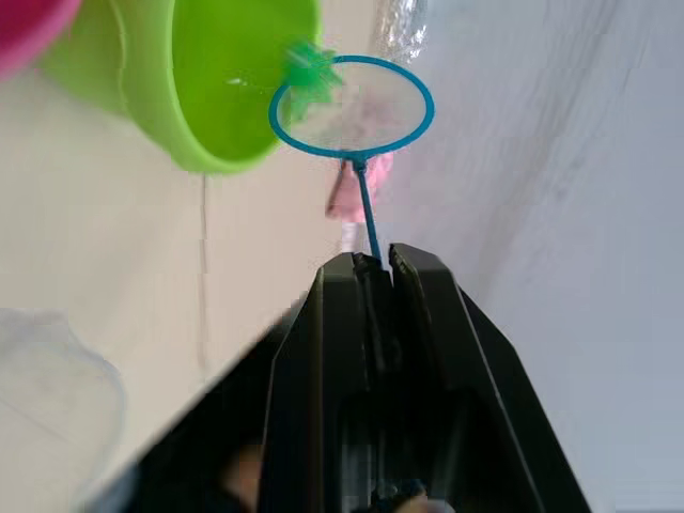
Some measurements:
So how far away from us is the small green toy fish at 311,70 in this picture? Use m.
roughly 0.20 metres
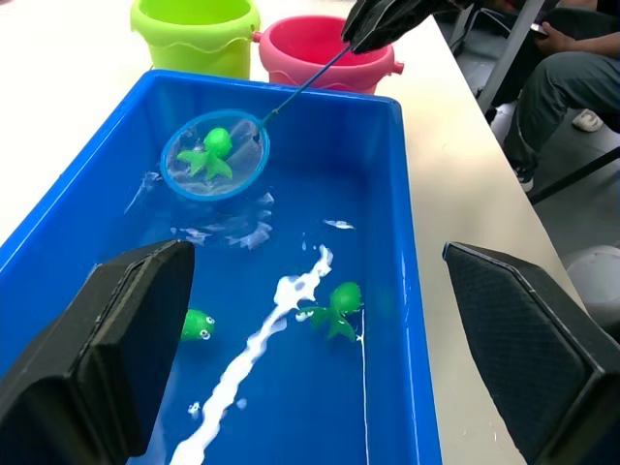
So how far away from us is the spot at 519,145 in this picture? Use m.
roughly 1.04 metres
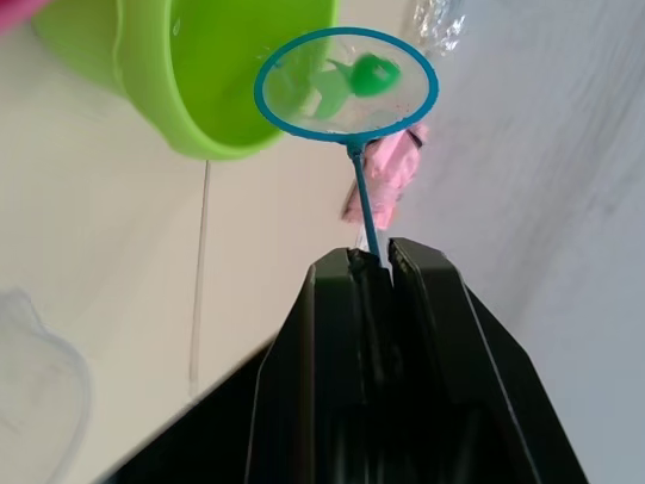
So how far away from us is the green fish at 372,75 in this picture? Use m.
roughly 0.21 metres
